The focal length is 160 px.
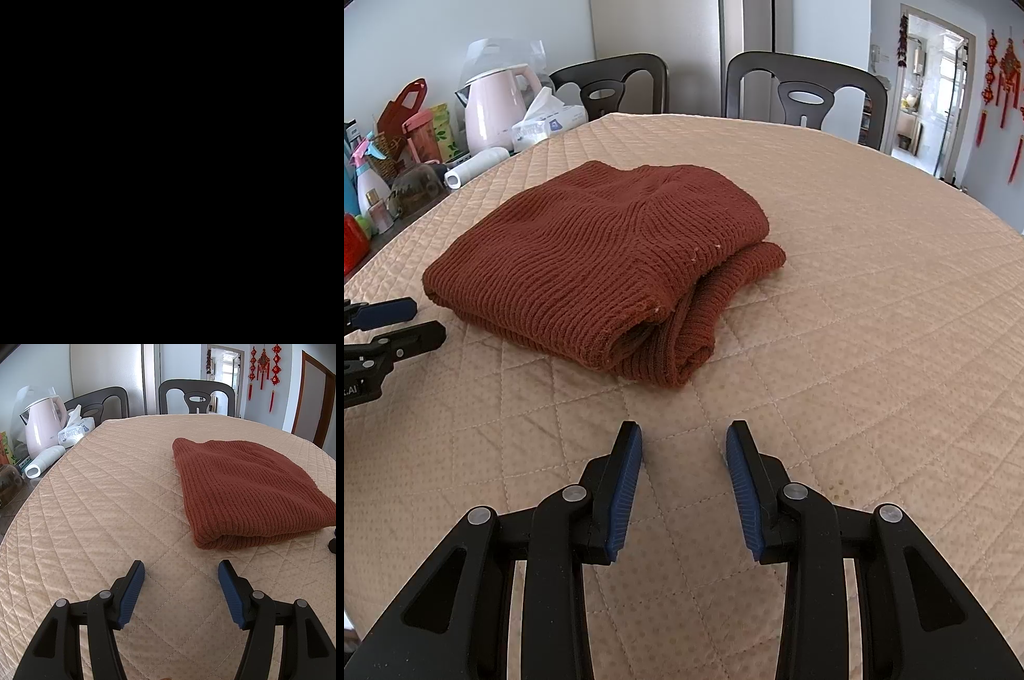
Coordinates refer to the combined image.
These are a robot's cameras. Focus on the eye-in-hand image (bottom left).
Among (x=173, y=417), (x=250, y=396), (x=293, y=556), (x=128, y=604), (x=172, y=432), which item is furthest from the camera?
(x=250, y=396)

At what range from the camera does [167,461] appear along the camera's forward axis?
0.890ft

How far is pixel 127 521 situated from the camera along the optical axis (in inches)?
6.87

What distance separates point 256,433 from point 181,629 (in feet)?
1.866

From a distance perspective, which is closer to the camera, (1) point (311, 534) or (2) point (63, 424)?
(1) point (311, 534)

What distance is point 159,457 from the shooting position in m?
0.284

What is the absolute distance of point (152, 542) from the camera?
15.4 cm

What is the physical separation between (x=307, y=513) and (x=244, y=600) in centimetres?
12.5

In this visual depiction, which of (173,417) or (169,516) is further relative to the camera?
(173,417)

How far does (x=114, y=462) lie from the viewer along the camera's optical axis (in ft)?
0.918

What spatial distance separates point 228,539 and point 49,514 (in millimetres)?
240

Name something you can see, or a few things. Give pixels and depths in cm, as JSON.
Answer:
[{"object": "sweater", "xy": [247, 496], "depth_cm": 13.2}]

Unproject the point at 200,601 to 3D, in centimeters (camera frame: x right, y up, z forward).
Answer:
(2.5, -7.0, 11.0)

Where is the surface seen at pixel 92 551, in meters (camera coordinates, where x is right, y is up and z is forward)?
(-0.078, -0.039, 0.148)

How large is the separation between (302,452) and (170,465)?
48.3 cm

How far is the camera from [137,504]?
194 millimetres

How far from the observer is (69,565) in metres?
0.135

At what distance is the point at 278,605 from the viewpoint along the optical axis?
0.198 ft
